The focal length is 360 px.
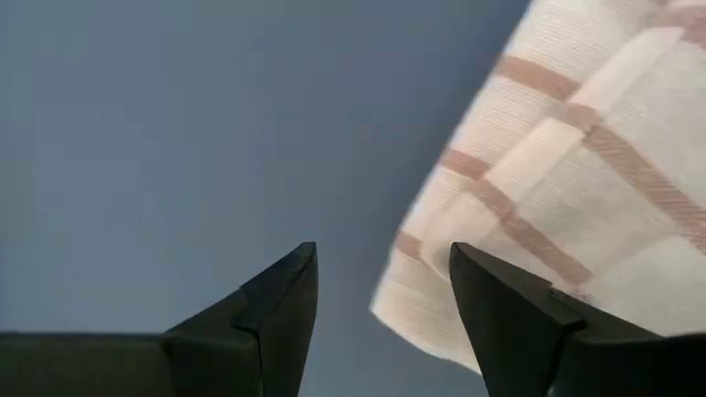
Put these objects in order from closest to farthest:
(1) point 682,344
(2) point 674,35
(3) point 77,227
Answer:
1. (1) point 682,344
2. (2) point 674,35
3. (3) point 77,227

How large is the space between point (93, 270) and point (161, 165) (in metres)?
0.075

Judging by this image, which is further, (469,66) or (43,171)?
(43,171)

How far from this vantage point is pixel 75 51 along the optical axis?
168mm

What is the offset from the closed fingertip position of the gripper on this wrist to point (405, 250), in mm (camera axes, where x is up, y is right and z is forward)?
(2, 7, 18)

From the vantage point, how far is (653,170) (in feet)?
0.321

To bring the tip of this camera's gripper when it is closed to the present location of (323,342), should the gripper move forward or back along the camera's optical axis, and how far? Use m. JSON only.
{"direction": "forward", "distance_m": 0.040}

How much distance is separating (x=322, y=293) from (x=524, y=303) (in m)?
0.092

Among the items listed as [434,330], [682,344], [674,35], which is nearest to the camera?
[682,344]

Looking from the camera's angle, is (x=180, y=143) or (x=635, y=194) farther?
(x=180, y=143)

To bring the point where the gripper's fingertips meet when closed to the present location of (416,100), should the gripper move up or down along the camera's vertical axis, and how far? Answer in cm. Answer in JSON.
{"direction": "up", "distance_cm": 5.5}

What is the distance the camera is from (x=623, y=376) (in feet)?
0.156

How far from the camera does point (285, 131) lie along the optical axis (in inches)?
5.60

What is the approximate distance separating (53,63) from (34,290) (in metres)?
0.126

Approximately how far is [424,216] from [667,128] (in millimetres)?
71

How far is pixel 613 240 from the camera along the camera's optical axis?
0.105 meters

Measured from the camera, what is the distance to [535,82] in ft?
0.341

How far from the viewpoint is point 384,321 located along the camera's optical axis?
0.436 ft

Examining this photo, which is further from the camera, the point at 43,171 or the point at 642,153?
the point at 43,171

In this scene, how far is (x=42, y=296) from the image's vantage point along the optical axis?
0.653ft

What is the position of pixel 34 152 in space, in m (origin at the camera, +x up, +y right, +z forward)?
(0.026, -0.169, 0.186)

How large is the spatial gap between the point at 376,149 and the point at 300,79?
0.132 ft

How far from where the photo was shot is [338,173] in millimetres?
138

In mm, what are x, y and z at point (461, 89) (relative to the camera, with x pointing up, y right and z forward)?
(38, 36, 121)

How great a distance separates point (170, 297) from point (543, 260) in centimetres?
16.2

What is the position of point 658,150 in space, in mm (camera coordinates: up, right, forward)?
(14, 82, 96)

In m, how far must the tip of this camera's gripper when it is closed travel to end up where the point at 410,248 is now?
0.019
